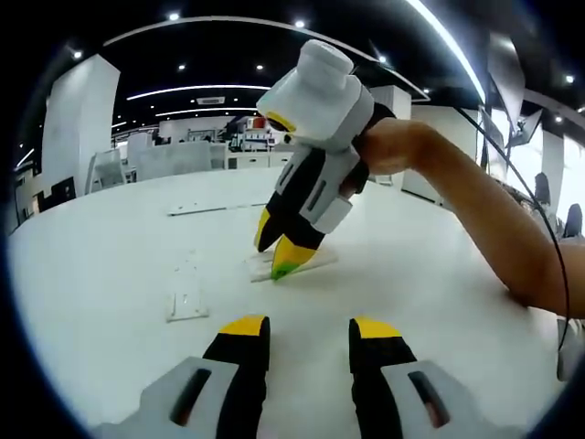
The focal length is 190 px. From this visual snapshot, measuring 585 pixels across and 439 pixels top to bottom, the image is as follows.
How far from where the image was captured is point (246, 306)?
0.498 ft

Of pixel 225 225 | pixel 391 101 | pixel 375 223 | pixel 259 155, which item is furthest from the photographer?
pixel 391 101

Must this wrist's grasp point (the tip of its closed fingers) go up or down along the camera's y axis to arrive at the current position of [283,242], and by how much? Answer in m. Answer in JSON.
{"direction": "up", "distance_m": 0.036}

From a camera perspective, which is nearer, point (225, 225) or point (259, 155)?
point (225, 225)

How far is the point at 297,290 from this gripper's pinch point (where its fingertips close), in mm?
55

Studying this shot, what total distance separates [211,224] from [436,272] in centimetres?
34.8

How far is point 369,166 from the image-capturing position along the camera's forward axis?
165mm

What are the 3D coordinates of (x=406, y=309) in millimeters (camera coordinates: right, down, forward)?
(97, 80, 155)

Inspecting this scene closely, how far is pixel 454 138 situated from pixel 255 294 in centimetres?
510.2

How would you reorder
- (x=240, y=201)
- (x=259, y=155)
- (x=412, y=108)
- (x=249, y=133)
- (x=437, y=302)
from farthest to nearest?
1. (x=249, y=133)
2. (x=412, y=108)
3. (x=259, y=155)
4. (x=240, y=201)
5. (x=437, y=302)

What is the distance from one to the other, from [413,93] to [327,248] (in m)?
5.246

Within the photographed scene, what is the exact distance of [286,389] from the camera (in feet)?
0.288

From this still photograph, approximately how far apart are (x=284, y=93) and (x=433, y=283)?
247mm

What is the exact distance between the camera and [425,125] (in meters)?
0.136

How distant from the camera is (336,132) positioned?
0.124 metres

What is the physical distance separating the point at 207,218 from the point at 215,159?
6.149 ft

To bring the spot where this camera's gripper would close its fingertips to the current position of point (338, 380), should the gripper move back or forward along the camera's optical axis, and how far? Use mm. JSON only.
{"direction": "back", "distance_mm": 29}

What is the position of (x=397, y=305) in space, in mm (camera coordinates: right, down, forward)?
(89, 77, 160)

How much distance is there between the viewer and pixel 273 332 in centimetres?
13.1

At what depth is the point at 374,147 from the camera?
150mm

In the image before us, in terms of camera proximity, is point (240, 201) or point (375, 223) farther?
point (240, 201)

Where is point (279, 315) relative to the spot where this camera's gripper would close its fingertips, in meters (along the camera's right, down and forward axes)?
(-0.019, 0.024, 0.022)

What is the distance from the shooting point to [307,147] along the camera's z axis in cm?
17.8

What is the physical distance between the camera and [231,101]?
511.8cm

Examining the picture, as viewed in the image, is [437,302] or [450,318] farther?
[437,302]

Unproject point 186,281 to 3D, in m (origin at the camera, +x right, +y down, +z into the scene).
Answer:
(-0.123, 0.057, 0.166)

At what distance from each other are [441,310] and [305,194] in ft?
0.613
